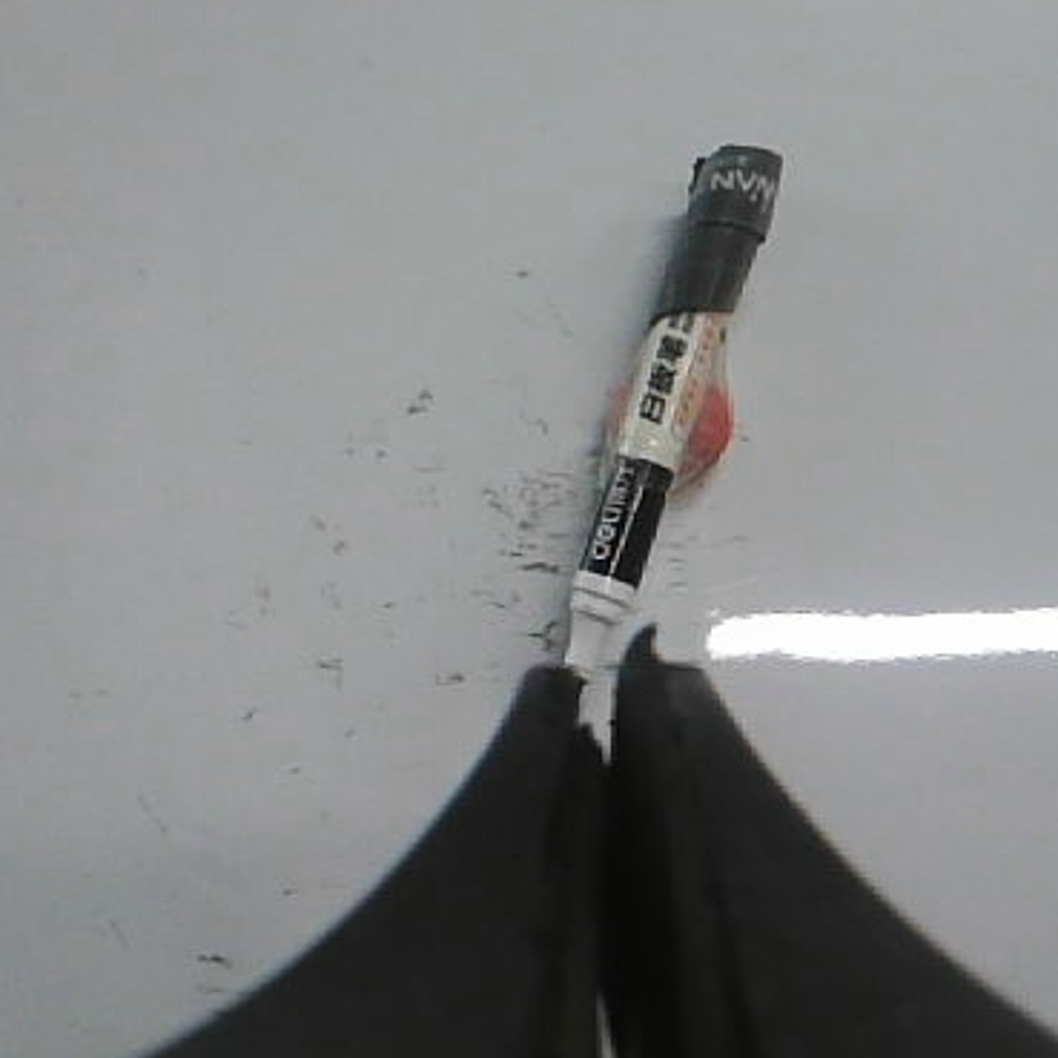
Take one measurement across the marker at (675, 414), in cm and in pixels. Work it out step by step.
Physical size ≈ 12.6 cm
Edge pixels: (598, 664), (757, 149)
Size in pixels = √((757 - 598)² + (664 - 149)²) = 539 px
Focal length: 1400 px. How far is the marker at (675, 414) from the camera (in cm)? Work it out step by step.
Depth = focal length · physical size / size in pixels = 1400 · 12.6 / 539 = 32.7 cm
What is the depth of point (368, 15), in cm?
36.2
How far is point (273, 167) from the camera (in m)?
0.354
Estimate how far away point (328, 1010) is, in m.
0.069
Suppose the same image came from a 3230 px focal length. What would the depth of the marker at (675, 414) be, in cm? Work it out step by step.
Depth = focal length · physical size / size in pixels = 3230 · 12.6 / 539 = 75.5 cm
